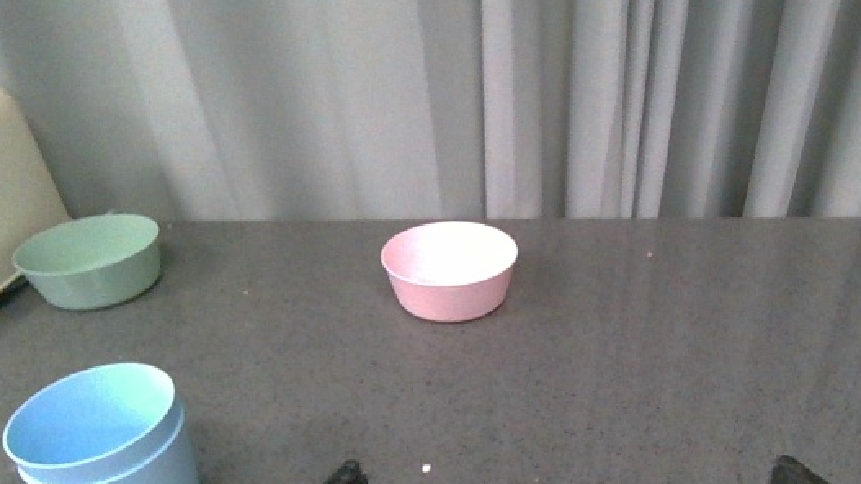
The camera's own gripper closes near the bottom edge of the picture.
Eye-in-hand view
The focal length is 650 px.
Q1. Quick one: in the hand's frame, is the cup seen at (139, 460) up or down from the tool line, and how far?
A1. down 14.1 cm

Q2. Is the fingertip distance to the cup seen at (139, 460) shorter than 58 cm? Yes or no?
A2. yes

